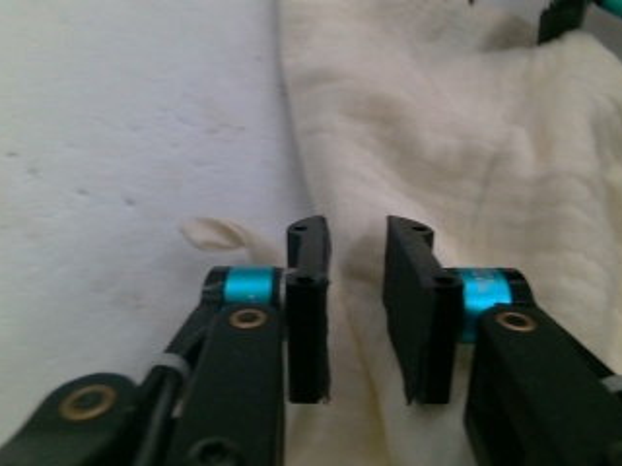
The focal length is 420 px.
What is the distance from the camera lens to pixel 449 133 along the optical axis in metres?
0.168

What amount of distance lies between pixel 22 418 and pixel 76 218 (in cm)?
5.5

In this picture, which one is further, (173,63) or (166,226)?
(173,63)

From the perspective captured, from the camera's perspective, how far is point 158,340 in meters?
0.115

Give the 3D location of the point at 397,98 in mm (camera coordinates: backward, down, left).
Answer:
(-167, -54, -34)

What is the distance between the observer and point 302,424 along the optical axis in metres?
0.113

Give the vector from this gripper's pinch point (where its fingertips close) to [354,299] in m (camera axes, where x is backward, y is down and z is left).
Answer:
(-0.001, 0.011, -0.001)

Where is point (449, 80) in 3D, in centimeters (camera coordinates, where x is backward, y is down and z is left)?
(-18.7, -6.8, -6.2)

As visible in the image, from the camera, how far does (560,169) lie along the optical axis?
148 mm

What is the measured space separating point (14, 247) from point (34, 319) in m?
0.023

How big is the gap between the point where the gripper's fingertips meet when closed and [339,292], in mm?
10

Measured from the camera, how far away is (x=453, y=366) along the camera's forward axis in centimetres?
7.9

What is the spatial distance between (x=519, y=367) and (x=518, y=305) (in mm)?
21

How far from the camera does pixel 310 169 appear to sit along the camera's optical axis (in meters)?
0.143

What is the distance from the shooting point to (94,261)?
122 millimetres

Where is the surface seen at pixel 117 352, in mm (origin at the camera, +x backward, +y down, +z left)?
(-112, 32, 51)

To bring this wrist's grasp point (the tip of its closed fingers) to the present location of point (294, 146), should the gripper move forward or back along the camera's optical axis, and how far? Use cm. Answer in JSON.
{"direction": "forward", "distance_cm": 4.0}

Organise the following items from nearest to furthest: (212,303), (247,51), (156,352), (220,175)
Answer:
(212,303), (156,352), (220,175), (247,51)

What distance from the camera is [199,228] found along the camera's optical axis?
0.133m

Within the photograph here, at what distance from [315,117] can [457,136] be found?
0.058 metres

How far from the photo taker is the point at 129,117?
14.6 cm

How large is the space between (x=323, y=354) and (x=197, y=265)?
61mm

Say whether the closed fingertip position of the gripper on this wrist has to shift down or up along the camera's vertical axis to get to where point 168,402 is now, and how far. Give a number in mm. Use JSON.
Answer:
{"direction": "down", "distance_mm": 16}

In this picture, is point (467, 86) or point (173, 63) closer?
point (173, 63)

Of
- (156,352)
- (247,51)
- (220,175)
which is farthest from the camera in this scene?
(247,51)

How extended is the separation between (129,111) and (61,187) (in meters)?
0.036
